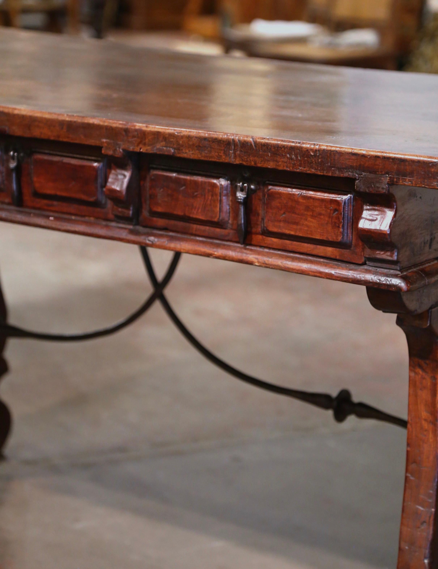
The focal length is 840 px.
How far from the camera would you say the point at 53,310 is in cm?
296

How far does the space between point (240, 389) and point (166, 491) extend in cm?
59

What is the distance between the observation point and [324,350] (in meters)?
2.69

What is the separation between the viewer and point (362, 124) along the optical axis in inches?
46.0

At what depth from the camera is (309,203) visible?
108 cm

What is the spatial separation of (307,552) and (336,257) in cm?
83

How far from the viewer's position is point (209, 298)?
10.2 ft

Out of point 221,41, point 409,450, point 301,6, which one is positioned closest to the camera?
point 409,450

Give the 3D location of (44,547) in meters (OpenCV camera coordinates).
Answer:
(-0.35, 0.52, 1.68)

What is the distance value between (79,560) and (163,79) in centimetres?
94

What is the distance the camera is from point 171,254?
12.0ft

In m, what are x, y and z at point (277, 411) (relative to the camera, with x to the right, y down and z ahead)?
(0.16, 0.35, 2.29)

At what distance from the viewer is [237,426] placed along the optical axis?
7.20ft

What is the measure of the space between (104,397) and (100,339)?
1.36 ft

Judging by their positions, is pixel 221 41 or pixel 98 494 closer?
pixel 98 494

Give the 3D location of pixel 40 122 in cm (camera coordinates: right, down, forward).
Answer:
(-25, -23, 120)

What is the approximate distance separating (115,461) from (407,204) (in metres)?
1.21

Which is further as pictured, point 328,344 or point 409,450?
point 328,344

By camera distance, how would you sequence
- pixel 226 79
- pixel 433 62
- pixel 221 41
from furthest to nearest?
pixel 221 41, pixel 433 62, pixel 226 79

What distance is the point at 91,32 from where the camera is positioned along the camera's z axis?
28.7ft

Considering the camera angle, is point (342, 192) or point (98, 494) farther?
point (98, 494)

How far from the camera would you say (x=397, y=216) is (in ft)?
3.36

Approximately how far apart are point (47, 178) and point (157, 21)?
9.74 meters
